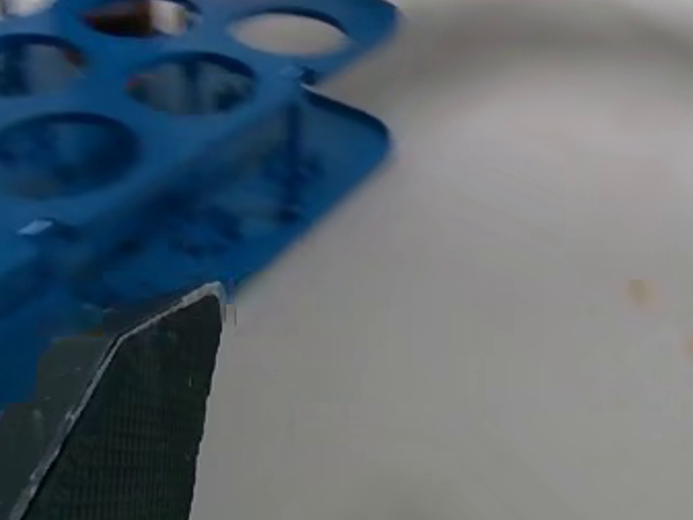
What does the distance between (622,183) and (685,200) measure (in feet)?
0.063

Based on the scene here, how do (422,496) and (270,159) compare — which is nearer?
(422,496)

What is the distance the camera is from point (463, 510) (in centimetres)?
15.1

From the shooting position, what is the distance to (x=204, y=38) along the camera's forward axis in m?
0.198

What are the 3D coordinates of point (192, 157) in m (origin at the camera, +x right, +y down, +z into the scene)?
(-0.030, -0.020, 0.163)

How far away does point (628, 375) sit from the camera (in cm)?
17.8

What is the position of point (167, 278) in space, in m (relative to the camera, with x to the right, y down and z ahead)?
(-0.040, 0.004, 0.187)

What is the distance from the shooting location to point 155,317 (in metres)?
0.084

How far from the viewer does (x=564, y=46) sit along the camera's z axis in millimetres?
302

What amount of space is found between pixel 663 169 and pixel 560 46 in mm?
82

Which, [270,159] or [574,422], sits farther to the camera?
[270,159]

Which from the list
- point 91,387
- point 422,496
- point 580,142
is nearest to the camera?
point 91,387

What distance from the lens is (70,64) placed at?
0.194 metres

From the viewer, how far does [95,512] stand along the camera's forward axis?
0.227ft

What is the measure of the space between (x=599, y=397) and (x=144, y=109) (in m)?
0.115

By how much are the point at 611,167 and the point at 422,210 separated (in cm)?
6.5

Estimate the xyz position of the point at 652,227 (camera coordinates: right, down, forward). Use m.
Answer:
(0.086, -0.009, 0.220)

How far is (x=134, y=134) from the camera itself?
6.54 inches

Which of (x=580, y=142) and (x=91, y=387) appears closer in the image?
(x=91, y=387)

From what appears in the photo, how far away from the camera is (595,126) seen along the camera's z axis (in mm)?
259

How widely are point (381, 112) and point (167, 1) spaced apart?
2.88 inches

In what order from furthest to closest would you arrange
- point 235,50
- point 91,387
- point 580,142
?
1. point 580,142
2. point 235,50
3. point 91,387
